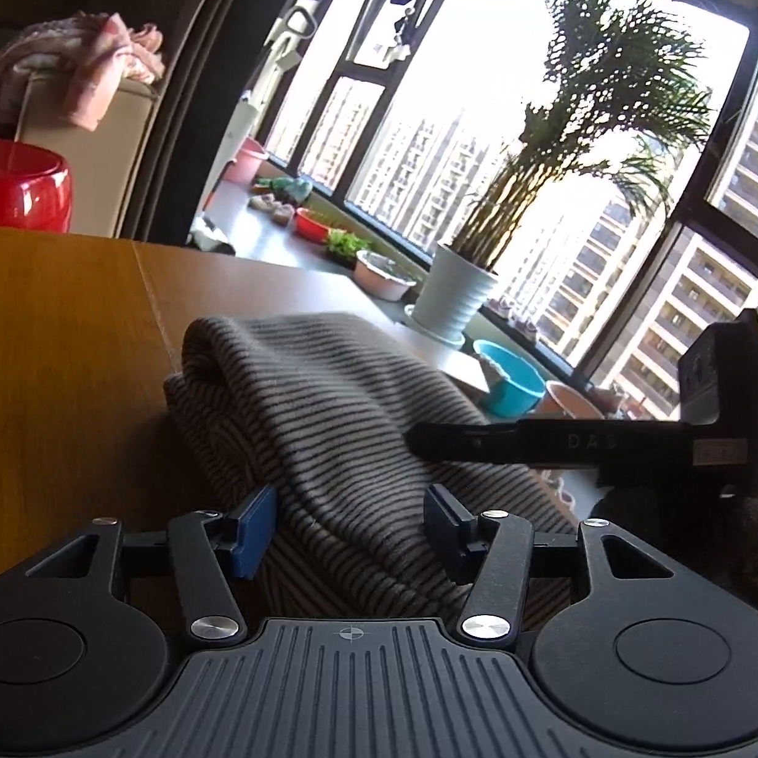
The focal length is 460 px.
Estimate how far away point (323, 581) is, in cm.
12.8
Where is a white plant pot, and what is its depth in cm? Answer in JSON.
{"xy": [455, 291], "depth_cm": 191.9}
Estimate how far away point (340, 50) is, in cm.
294.0
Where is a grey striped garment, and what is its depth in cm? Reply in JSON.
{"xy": [305, 405], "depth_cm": 16.5}
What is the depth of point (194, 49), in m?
0.75
